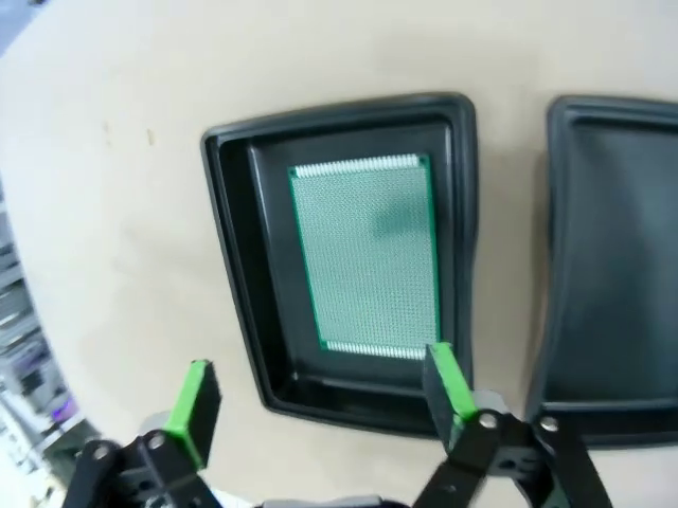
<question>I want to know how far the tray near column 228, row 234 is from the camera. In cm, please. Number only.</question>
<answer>20.7</answer>
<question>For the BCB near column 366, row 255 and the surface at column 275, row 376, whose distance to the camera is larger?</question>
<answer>surface at column 275, row 376</answer>
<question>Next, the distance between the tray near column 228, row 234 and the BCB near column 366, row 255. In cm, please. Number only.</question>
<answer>7.8</answer>
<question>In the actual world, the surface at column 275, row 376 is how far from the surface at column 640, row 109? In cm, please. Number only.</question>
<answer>25.4</answer>
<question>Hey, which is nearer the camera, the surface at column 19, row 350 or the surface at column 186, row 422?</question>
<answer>surface at column 186, row 422</answer>
